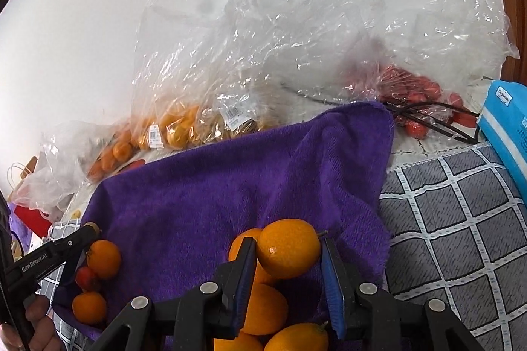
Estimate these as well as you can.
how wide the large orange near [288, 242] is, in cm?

3.1 centimeters

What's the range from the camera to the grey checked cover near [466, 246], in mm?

123 millimeters

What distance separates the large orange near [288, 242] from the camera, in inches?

4.2 inches

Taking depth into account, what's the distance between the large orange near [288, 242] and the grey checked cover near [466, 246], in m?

0.126 meters

